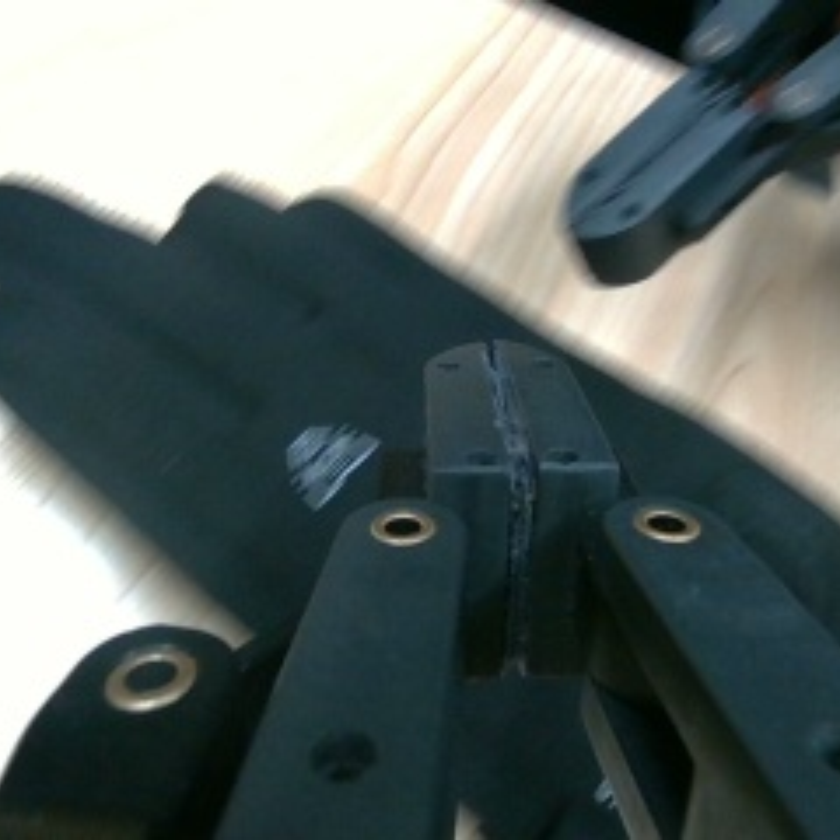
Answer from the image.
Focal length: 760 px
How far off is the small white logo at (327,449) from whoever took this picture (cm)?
15 centimeters
